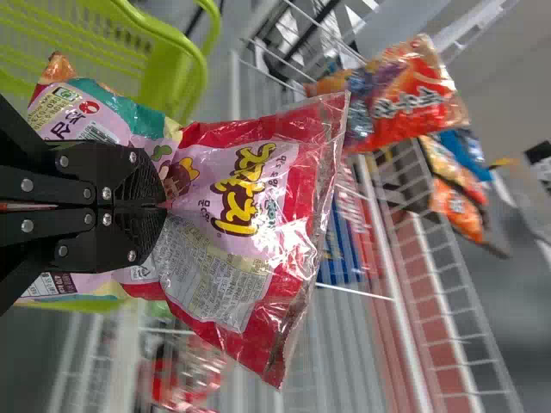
checking depth order, the spot at (453, 196) or the spot at (171, 398) nearer the camera?
=> The spot at (171, 398).
Compare the depth of the spot at (196, 380) and the spot at (371, 97). Which is farther?
=> The spot at (196, 380).
What's the z-distance of the spot at (514, 129) from the camera? I need it in cm. A rough figure will do.
=> 191 centimeters.
Tell me how far into the scene the spot at (451, 138) sits, measured from the camera. I need it in cm. A rough figure will do.
=> 154 centimeters.
So how far away from us is the spot at (203, 247) in this picture? I need it in cm. A rough figure will do.
=> 17 centimeters.
